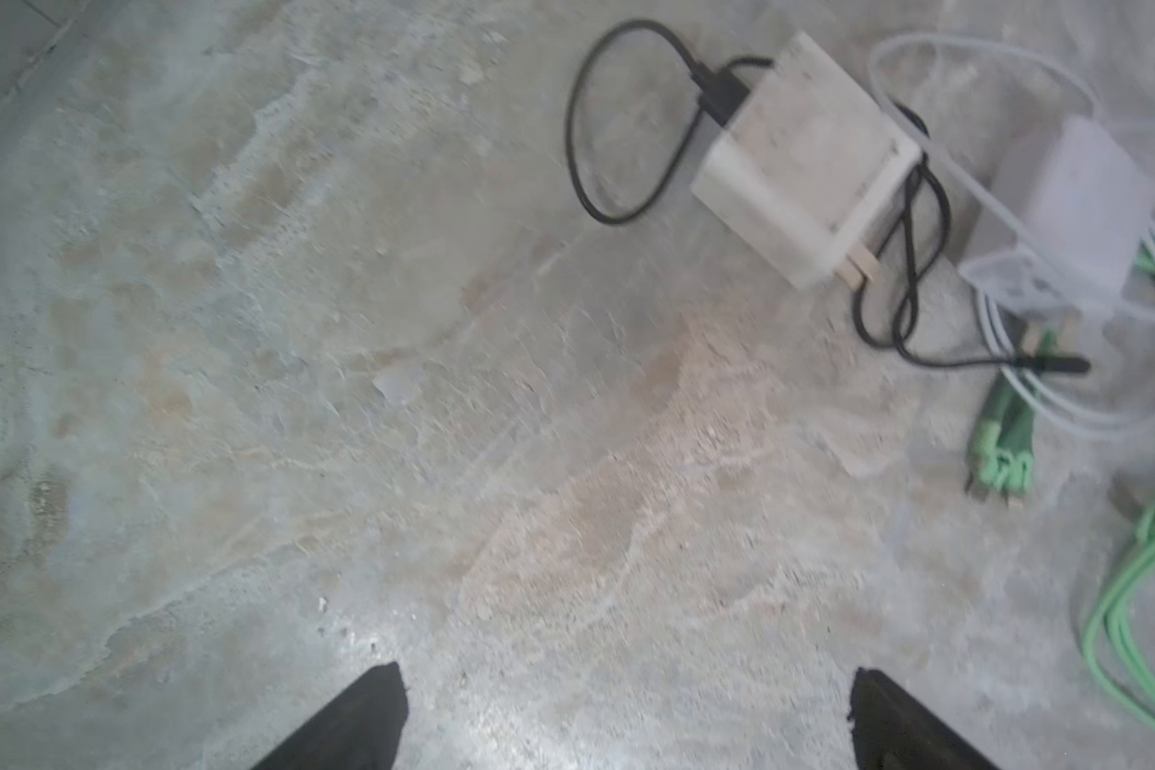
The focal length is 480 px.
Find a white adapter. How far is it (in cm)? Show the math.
Location: (812, 159)
Edges: (741, 106), (875, 229)
Size in the image = √((875 − 741)² + (229 − 106)²) = 182 px
Physical size ≈ 5.9 cm
Distance = focal length × physical size ÷ size in the image = 480 × 5.9 ÷ 182 = 15.6 cm
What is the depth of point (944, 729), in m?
0.071
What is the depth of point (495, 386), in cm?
18.1
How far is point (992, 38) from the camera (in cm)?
20.1
